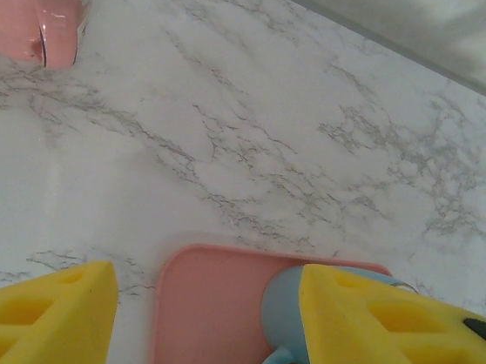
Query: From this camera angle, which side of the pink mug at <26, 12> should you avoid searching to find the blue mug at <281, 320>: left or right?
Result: Left.
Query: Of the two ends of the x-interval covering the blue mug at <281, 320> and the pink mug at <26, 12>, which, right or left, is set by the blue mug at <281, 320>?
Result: Right.
